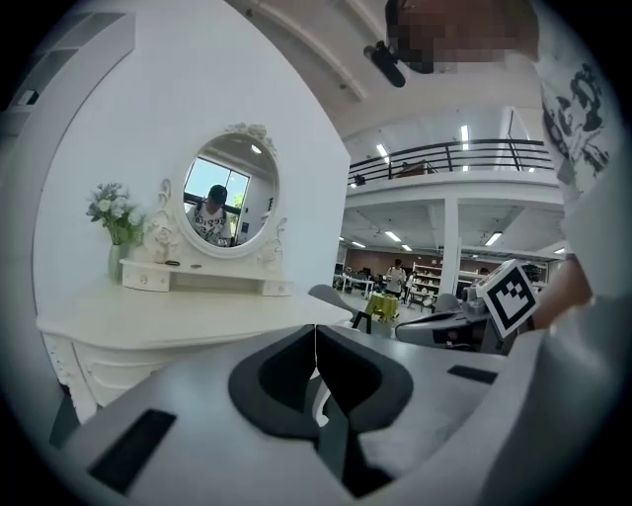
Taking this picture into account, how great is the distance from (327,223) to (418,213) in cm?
296.1

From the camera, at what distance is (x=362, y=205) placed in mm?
2970

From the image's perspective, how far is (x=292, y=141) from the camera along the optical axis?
0.79 metres

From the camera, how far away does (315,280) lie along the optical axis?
3.519ft

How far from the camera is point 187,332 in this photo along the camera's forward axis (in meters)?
0.24

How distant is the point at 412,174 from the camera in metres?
2.45

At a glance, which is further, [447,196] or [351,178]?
[351,178]

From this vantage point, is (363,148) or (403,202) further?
(363,148)

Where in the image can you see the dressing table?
(179, 317)

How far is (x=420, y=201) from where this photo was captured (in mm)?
2260

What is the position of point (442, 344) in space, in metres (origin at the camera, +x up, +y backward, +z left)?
(-0.113, -0.134, -0.157)

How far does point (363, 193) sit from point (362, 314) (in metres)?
2.61

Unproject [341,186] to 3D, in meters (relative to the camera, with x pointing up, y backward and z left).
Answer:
(0.575, -1.215, -0.221)

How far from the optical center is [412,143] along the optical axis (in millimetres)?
3407

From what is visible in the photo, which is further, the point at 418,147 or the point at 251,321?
the point at 418,147

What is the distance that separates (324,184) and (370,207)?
233.5 centimetres

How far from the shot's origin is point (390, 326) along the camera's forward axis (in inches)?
101.32

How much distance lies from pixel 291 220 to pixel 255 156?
407mm
